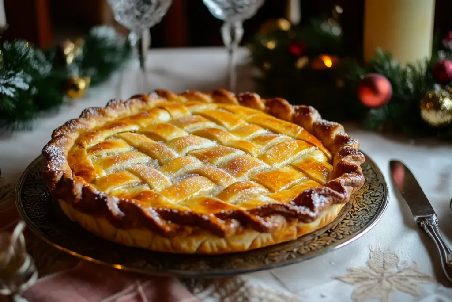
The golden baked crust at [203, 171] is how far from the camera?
639 mm

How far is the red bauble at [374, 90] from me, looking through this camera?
802 mm

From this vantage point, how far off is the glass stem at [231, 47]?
964 mm

